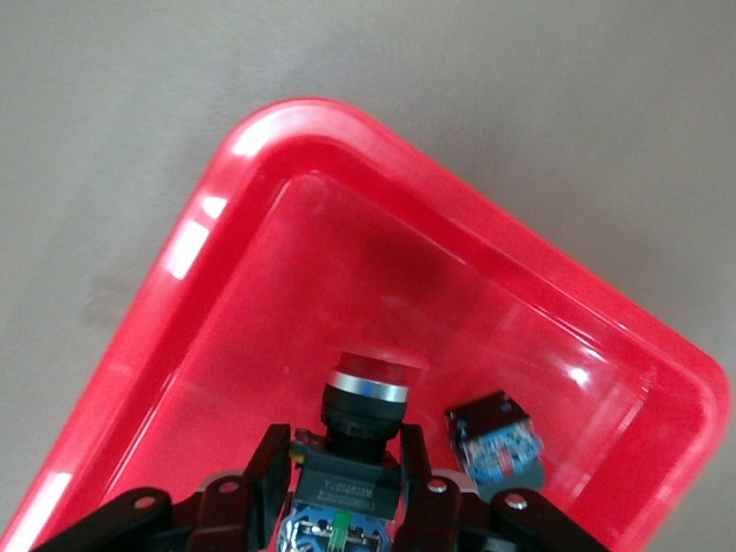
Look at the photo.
Q1. Find the red tray and give the pixel.
A1. 230,230

